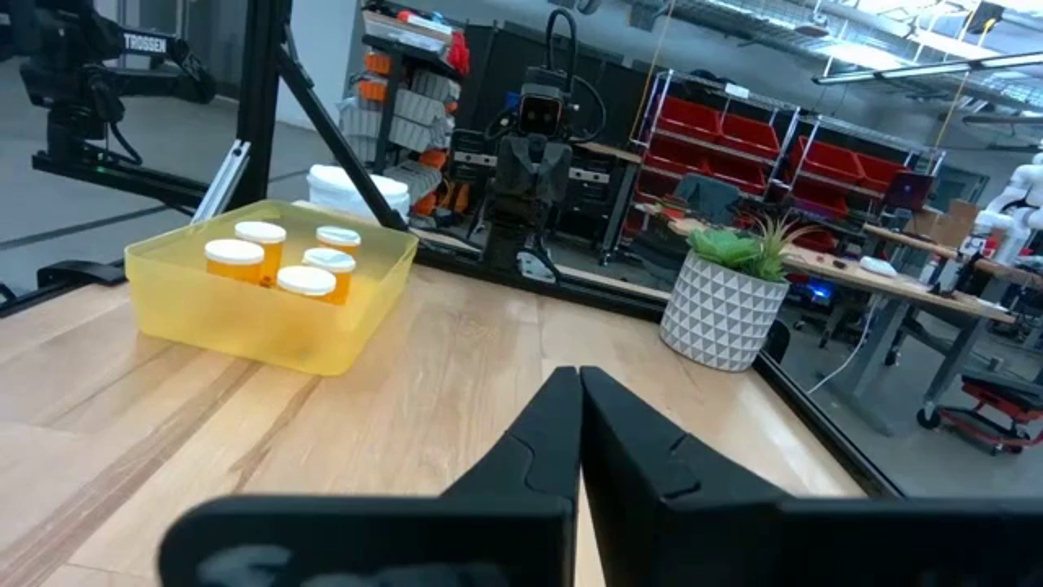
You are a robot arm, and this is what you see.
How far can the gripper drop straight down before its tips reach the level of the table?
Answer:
0.189m
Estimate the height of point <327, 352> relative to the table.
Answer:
0.023m
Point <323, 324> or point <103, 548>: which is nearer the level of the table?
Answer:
Point <103, 548>
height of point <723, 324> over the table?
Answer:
0.058m
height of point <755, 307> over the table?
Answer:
0.089m
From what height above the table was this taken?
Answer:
0.240m
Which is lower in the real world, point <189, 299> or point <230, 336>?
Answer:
Point <230, 336>
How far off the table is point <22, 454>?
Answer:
0.000m
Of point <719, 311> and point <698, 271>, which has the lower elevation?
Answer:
Point <719, 311>
